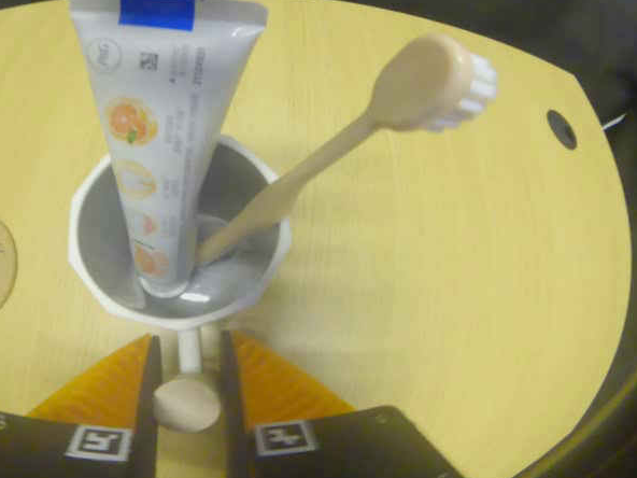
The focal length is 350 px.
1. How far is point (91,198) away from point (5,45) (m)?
0.386 m
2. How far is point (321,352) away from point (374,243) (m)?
0.083 m
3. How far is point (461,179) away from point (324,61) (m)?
0.167 m
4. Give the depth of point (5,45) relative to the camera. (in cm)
23.8 cm
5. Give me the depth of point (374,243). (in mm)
230 mm
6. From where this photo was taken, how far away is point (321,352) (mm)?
198 mm
